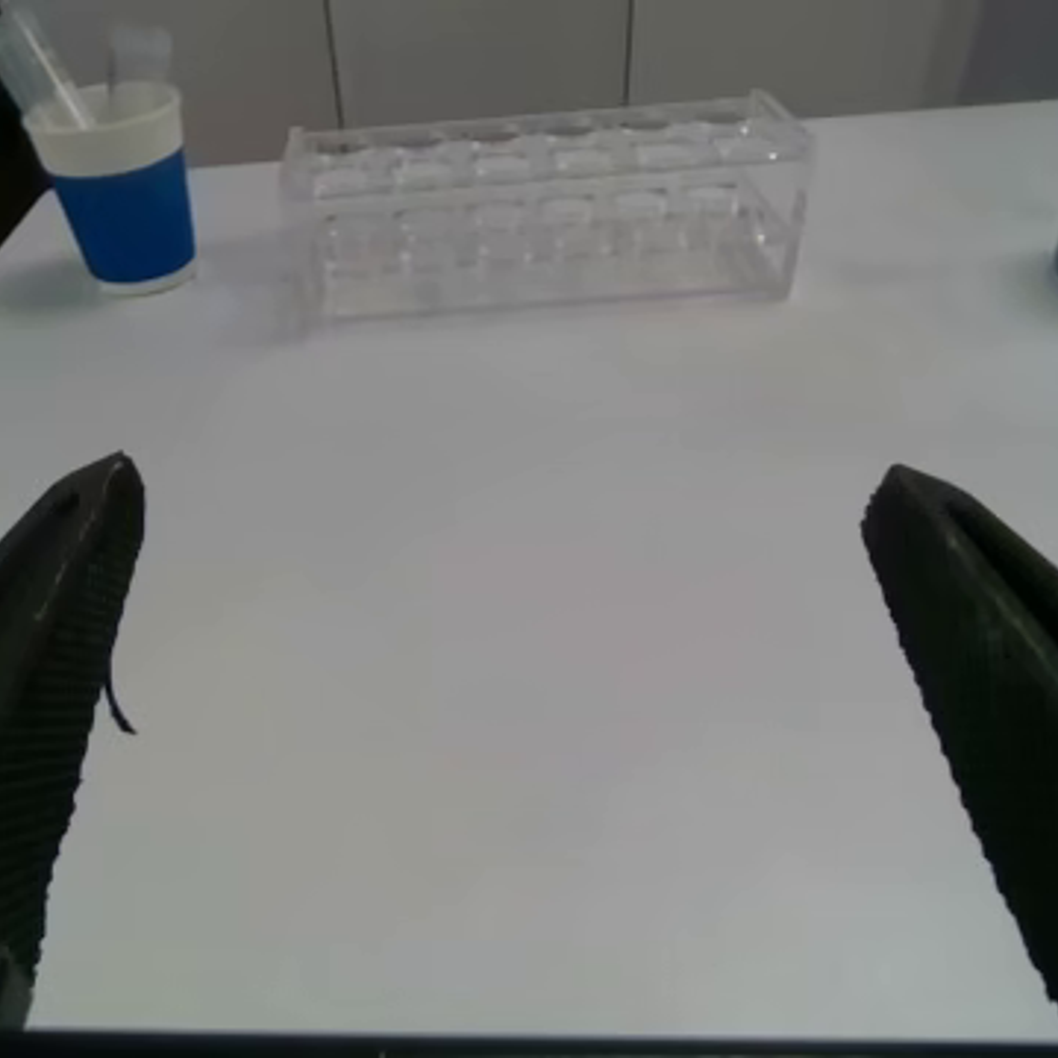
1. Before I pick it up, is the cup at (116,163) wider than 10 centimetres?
no
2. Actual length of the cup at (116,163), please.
approx. 10.8 centimetres
